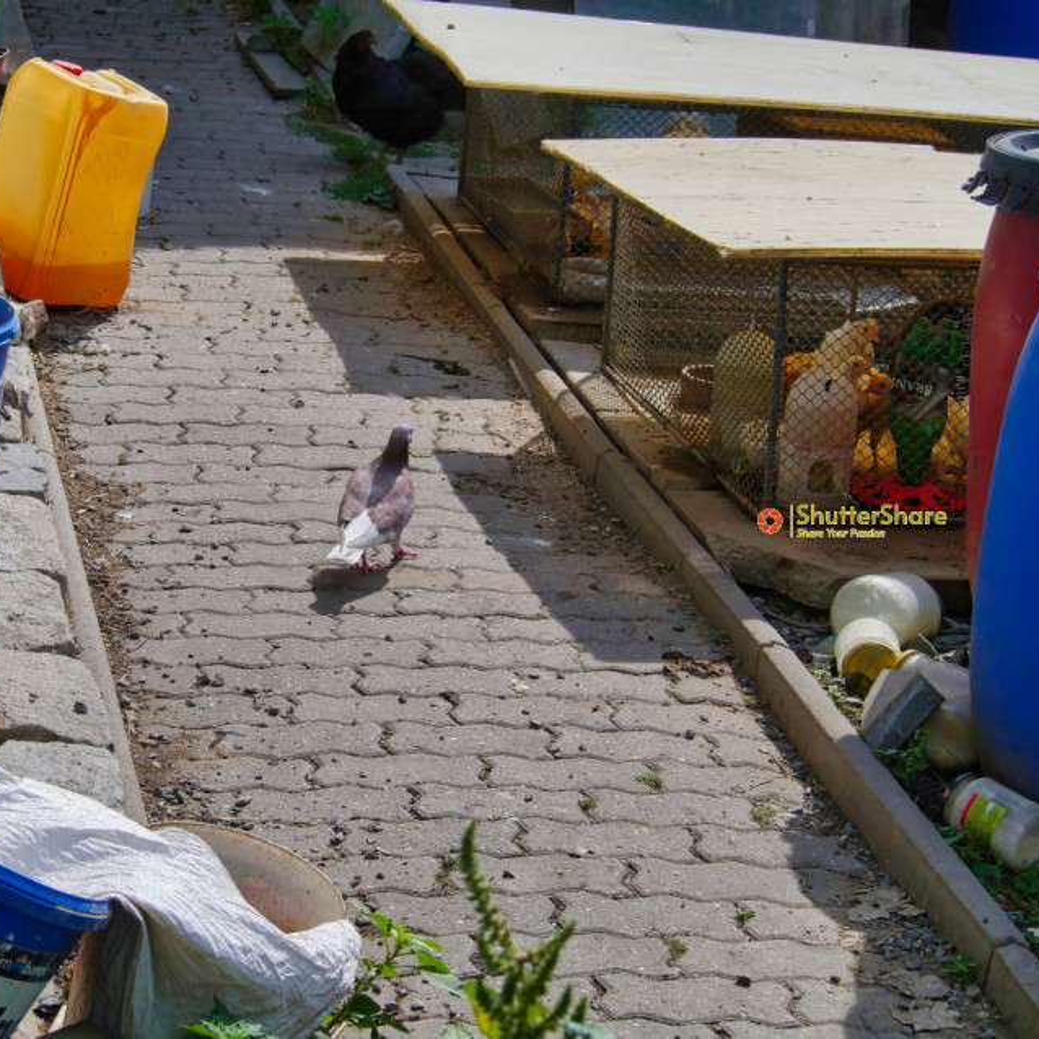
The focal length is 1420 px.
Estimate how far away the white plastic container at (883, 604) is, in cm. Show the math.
Edge pixels: (832, 599), (941, 617)
True size ~ 35.5 cm
Size in the image = sqrt((941 - 832)**2 + (617 - 599)**2) = 110 px
Distance from the camera = focal length * true size / size in the image = 1420 * 35.5 / 110 = 458.3 cm
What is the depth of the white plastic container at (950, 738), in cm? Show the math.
Edge pixels: (955, 697), (955, 772)
True size ~ 20.8 cm
Size in the image = 772 - 697 = 75 px
Distance from the camera = focal length * true size / size in the image = 1420 * 20.8 / 75 = 393.8 cm
